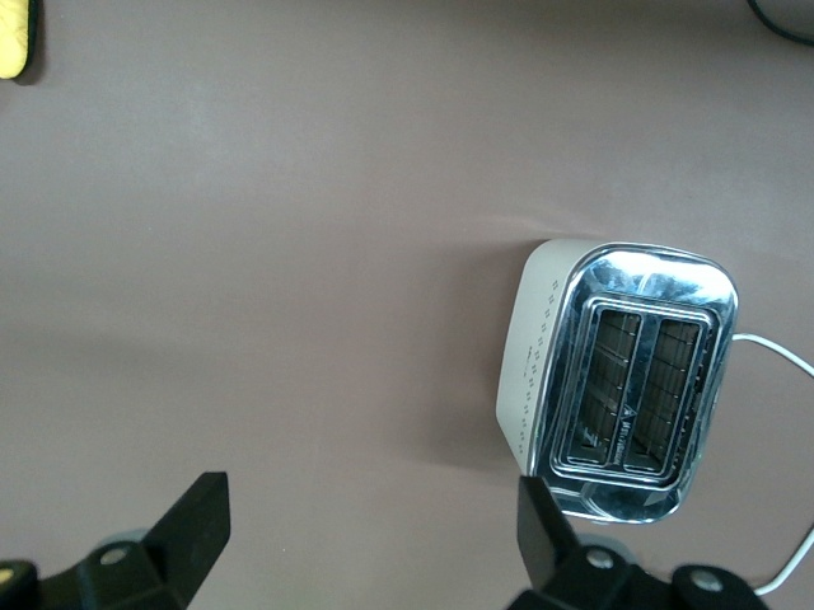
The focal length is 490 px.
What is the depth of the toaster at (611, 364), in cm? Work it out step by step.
True size: about 24.3 cm
Endpoints: (575, 515), (641, 245)
Size in pixels = sqrt((641 - 575)^2 + (515 - 245)^2) = 278 px
Depth = focal length * true size / size in pixels = 490 * 24.3 / 278 = 42.8 cm
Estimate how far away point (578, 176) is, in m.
0.565
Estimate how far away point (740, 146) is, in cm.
56.3
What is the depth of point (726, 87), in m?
0.552
